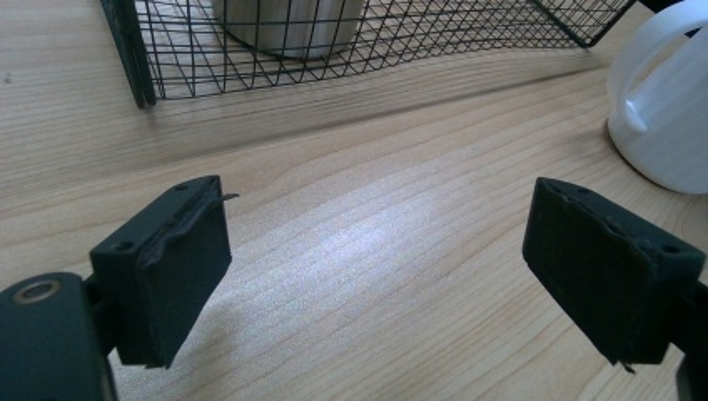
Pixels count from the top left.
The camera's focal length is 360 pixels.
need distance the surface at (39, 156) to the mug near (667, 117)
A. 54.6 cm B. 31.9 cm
B

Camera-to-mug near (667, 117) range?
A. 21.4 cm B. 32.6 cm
A

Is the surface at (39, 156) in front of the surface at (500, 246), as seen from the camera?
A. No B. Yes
B

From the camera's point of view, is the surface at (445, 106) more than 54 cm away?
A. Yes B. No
B

